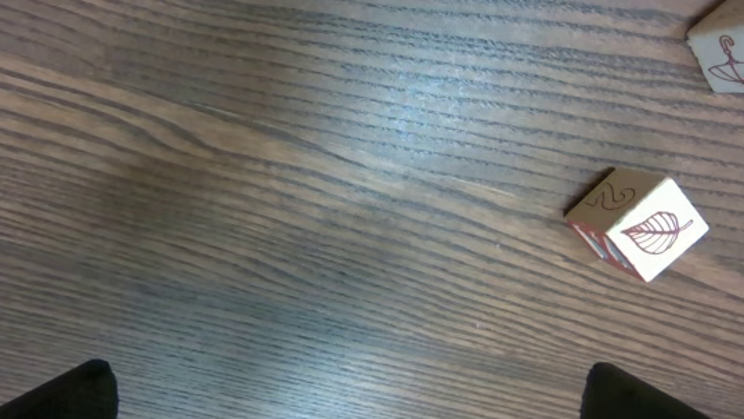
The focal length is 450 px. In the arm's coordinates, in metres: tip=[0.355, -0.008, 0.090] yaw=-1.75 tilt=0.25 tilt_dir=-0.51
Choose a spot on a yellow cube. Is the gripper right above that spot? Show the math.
Yellow cube: pixel (740, 54)
Going straight down, the gripper lands at: (322, 256)
Gap right in the picture: about 0.152 m
Gap up in the picture: about 0.081 m
Picture right, in the arm's axes = (cos(yaw), sin(yaw)) = (cos(-1.75), sin(-1.75)) = (-0.178, -0.984)
Picture up, in the arm's axes = (-sin(yaw), cos(yaw)) = (0.984, -0.178)
Move = gap right * picture right + gap up * picture up = 0.152 * (-0.178, -0.984) + 0.081 * (0.984, -0.178) = (0.053, -0.164) m
Goal = tip + move = (0.355, -0.008) + (0.053, -0.164) = (0.408, -0.172) m
Length of the move = sqrt(0.053^2 + (-0.164)^2) = 0.172 m
Lined up (within 0.02 m)? 0.172 >= 0.02, so no
